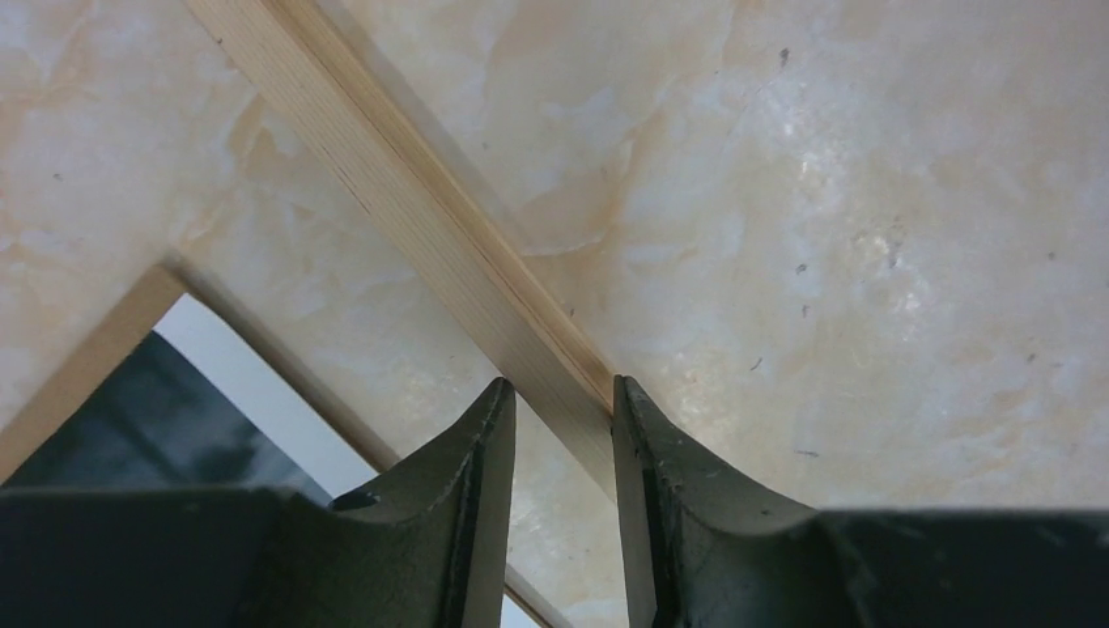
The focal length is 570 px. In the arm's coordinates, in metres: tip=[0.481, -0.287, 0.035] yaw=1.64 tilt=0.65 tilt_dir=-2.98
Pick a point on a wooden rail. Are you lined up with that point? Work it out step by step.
Wooden rail: pixel (432, 224)
Where the gripper would land if lowered vertically: (563, 387)
Offset right in the image ≈ -0.032 m
Offset up in the image ≈ 0.042 m
Image right, in the arm's axes = (cos(yaw), sin(yaw)) = (cos(1.64), sin(1.64)) = (-0.069, 0.998)
Image up, in the arm's axes = (-sin(yaw), cos(yaw)) = (-0.998, -0.069)
Move = offset right × image right + offset up × image up = -0.032 × (-0.069, 0.998) + 0.042 × (-0.998, -0.069) = (-0.040, -0.035) m
New position = tip + move = (0.481, -0.287) + (-0.040, -0.035) = (0.441, -0.322) m
Length of the move = √((-0.040)² + (-0.035)²) = 0.053 m
Lined up (within 0.02 m)? 0.053 ≥ 0.02, so no
